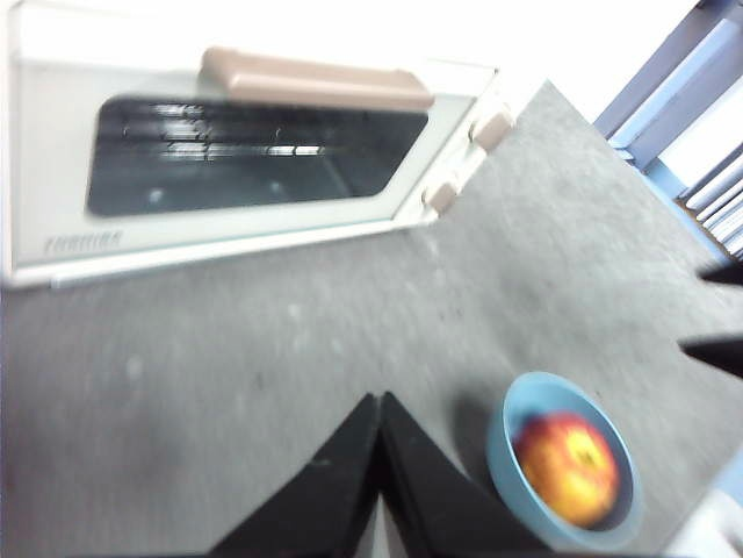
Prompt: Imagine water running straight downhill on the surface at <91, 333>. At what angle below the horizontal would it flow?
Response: 0°

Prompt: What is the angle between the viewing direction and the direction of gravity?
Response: 48°

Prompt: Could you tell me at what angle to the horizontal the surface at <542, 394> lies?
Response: 68°

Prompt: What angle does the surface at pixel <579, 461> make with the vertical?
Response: 70°

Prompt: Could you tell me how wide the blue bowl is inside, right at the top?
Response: 118 millimetres

